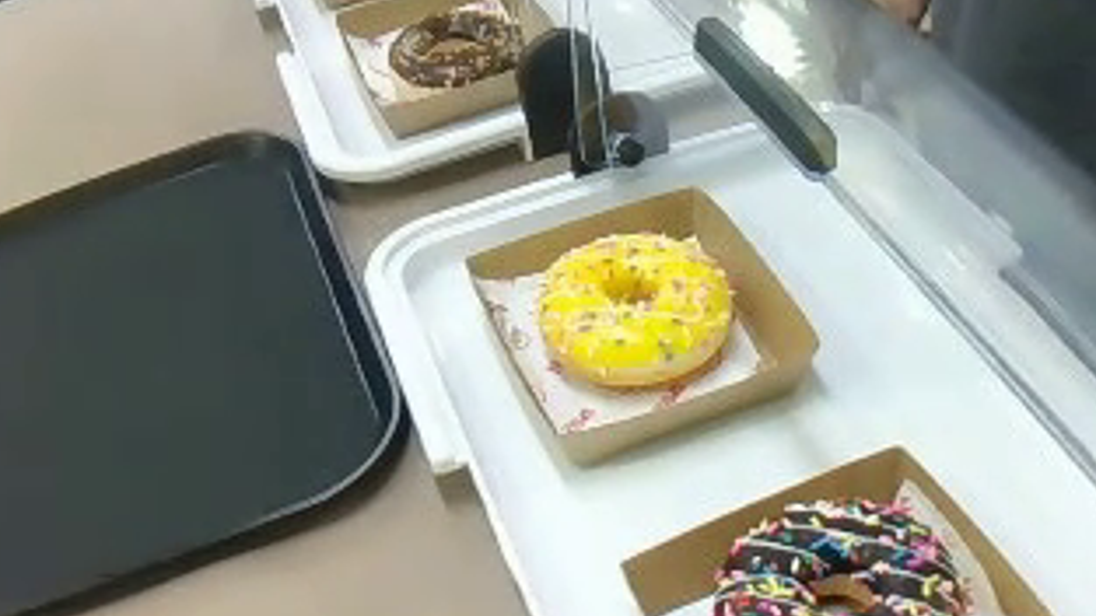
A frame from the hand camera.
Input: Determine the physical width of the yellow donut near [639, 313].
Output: roughly 0.089 m
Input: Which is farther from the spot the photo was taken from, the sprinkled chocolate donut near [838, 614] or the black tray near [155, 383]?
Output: The black tray.
